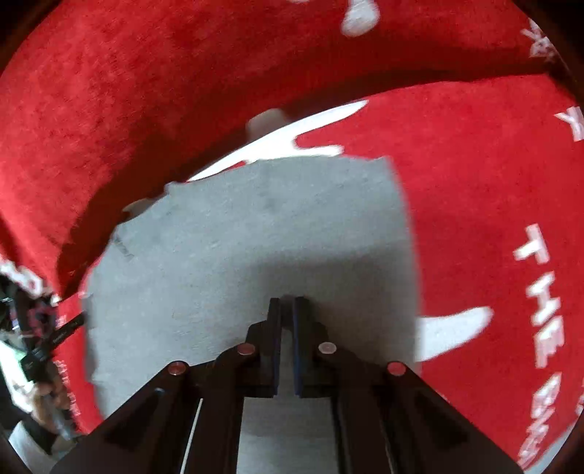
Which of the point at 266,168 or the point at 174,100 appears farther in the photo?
the point at 266,168

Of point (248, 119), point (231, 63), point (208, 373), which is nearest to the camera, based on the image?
point (208, 373)

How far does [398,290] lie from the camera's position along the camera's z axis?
0.428 feet

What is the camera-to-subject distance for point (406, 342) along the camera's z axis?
11.8cm

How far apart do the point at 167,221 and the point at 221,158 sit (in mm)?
86

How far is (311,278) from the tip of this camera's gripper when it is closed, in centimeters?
3.2

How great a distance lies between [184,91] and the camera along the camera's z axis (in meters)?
0.120

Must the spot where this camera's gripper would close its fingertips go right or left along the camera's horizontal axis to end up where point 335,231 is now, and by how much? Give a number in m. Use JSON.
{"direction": "right", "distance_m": 0.031}

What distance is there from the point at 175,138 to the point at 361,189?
0.516 ft

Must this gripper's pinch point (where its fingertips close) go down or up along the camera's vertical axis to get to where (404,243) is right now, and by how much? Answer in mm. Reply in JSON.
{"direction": "up", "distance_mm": 39}

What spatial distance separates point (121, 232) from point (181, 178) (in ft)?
0.394

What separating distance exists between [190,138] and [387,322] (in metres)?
0.209

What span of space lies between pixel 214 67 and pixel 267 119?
0.075m

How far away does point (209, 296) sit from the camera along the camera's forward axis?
7.03 inches

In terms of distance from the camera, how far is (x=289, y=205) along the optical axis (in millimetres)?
170

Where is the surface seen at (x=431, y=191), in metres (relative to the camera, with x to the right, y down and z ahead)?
(0.098, -0.039, 0.131)

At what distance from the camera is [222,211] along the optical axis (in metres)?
0.190

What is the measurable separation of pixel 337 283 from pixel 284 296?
0.038 m

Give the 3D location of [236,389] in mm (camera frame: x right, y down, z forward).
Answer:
(-17, 47, 63)

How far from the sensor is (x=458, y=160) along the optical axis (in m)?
0.126

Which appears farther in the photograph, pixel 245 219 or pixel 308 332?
pixel 245 219

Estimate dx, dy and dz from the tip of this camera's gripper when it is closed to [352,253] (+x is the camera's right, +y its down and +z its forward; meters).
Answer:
(0.041, -0.033, 0.018)

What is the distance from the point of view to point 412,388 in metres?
0.058

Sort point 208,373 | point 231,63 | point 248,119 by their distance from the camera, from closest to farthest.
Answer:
point 208,373, point 231,63, point 248,119

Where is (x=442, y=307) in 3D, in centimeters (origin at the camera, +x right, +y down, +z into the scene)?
(9.4, 3.7, 11.2)

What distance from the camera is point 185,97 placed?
0.126m
